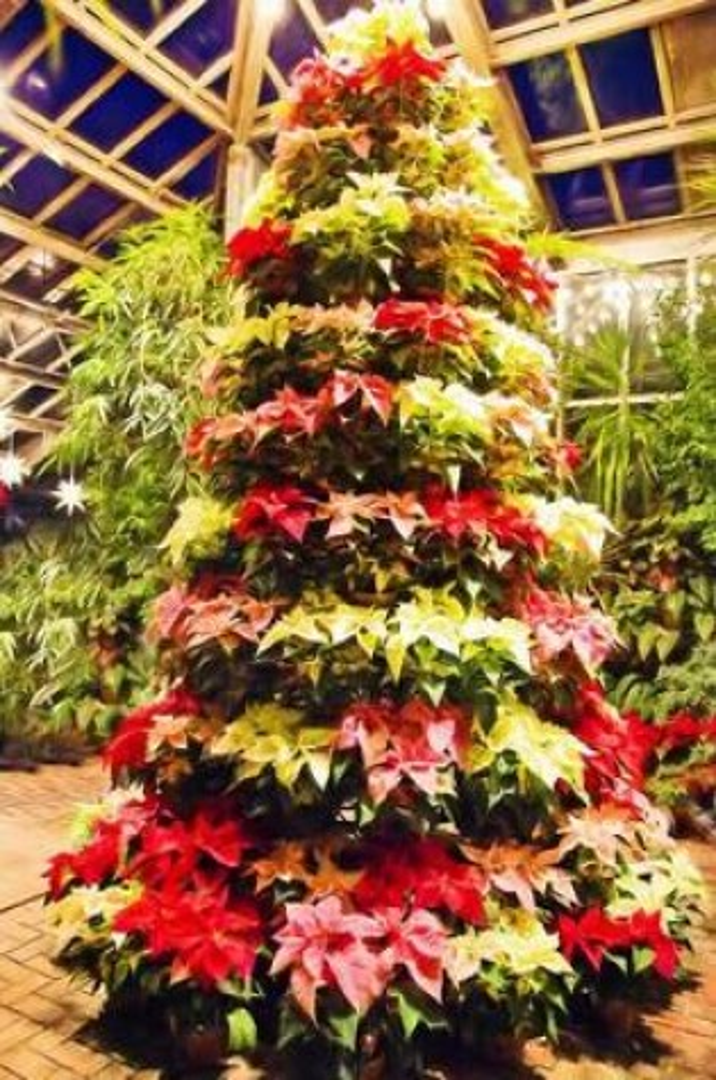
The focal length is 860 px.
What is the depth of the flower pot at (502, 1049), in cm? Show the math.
Edges: (482, 1051), (523, 1051)
True size ≈ 9.6 cm
Size in pixels = 523 − 482 = 41 px
Depth = focal length × true size ÷ size in pixels = 860 × 9.6 ÷ 41 = 201.4 cm
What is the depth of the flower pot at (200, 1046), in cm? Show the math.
Edges: (178, 1047), (226, 1047)
True size ≈ 10.3 cm
Size in pixels = 226 − 178 = 48 px
Depth = focal length × true size ÷ size in pixels = 860 × 10.3 ÷ 48 = 184.5 cm
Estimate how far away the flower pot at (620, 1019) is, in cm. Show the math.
Edges: (617, 998), (617, 1041)
True size ≈ 10.6 cm
Size in pixels = 1041 − 998 = 43 px
Depth = focal length × true size ÷ size in pixels = 860 × 10.6 ÷ 43 = 212.0 cm
